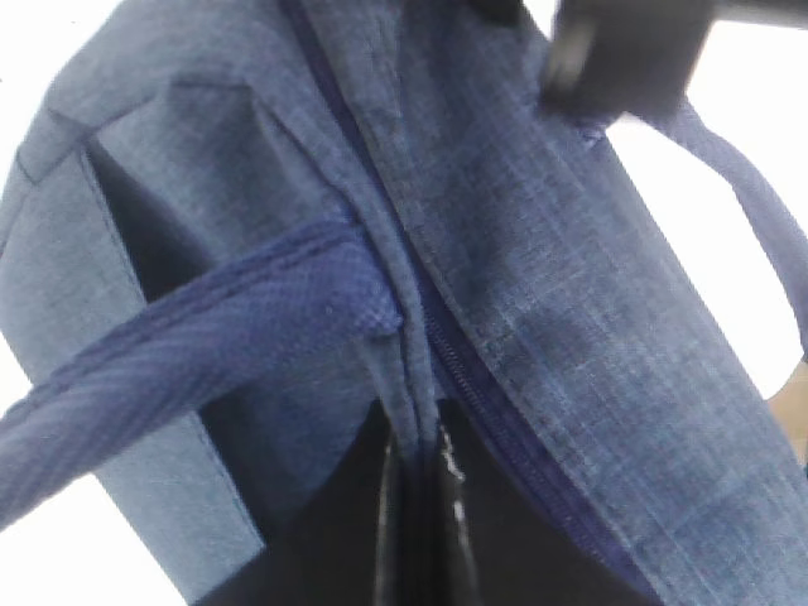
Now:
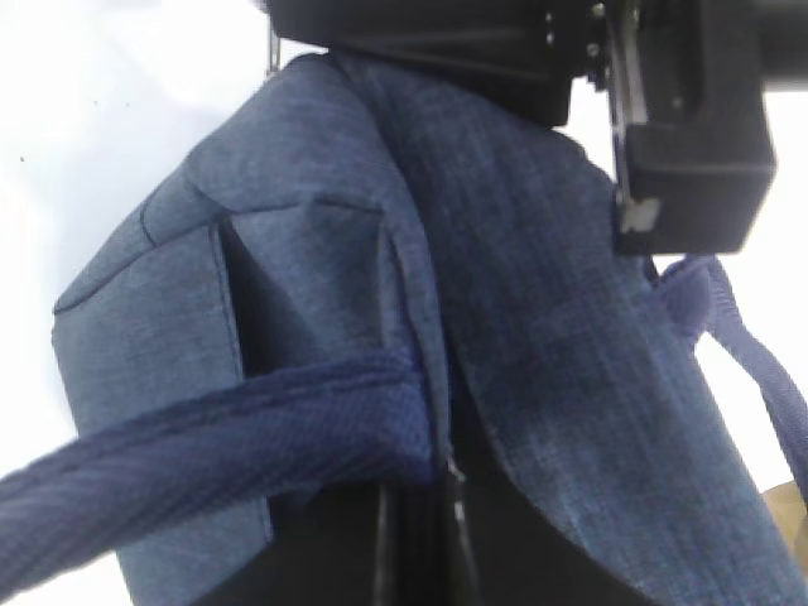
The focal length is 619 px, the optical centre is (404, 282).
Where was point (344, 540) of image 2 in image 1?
on the gripper
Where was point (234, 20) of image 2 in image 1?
out of view
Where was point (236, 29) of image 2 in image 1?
out of view
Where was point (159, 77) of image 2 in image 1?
out of view
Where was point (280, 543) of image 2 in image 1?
on the gripper
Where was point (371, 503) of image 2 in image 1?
on the gripper
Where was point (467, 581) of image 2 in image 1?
on the gripper
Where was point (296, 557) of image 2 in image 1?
on the gripper
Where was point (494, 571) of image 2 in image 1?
on the gripper
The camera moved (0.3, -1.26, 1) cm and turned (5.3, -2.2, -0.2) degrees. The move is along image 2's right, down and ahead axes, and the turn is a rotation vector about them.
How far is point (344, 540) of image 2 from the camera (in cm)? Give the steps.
Match in image 1: it moves with the camera, so can't triangulate
Estimated depth ~ 7.2 cm
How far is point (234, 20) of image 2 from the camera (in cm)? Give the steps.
Match in image 1: out of view, so can't triangulate
Estimated depth ~ 27.4 cm
